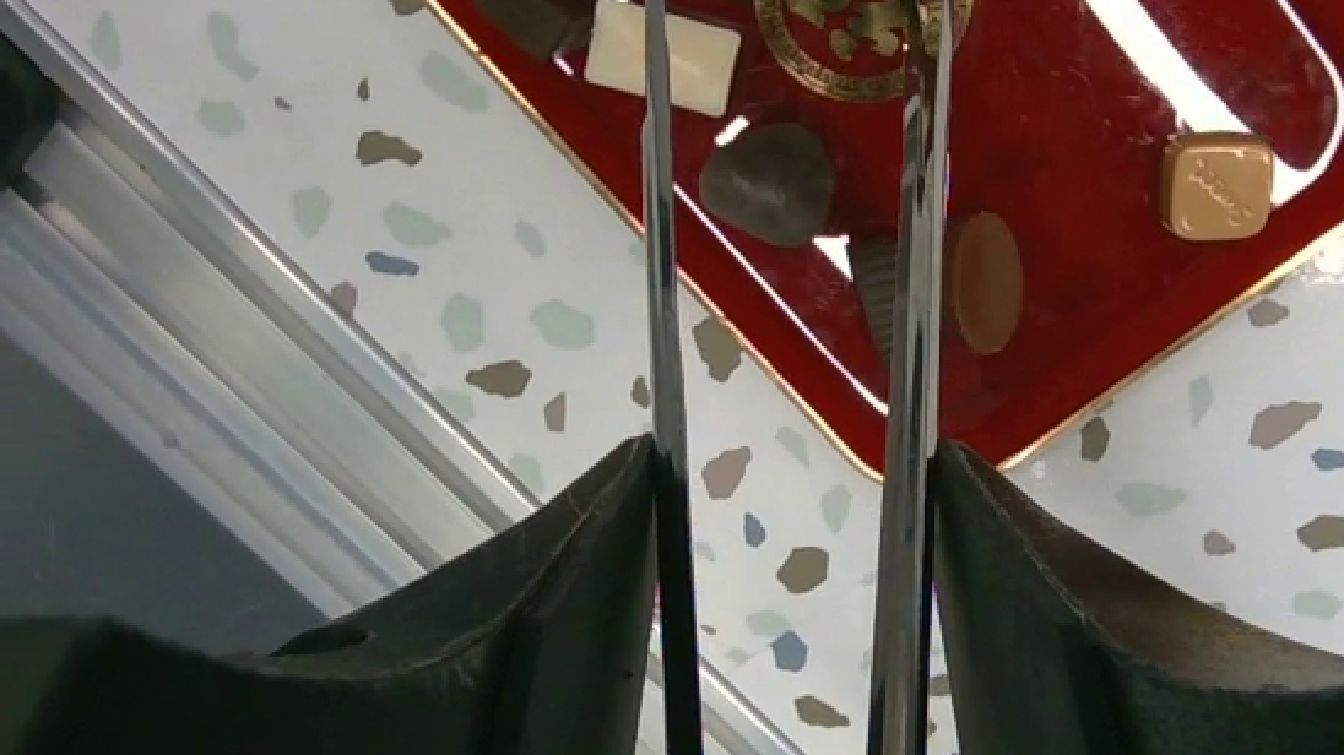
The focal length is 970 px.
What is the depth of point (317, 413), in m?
0.30
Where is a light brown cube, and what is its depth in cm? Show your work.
Location: (1217, 182)
Edges: (1161, 187), (1271, 187)
Size in the image = 1271 - 1161 = 110 px
Real size ~ 2.6 cm
Distance = focal length * real size / size in the image = 970 * 2.6 / 110 = 22.9 cm
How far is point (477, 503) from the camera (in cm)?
30.7
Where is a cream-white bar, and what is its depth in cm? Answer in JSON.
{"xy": [702, 64], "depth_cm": 23.5}
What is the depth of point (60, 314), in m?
0.30
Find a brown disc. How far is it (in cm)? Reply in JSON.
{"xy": [987, 280], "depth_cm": 24.5}
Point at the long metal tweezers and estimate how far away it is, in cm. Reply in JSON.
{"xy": [658, 111], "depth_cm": 24.6}
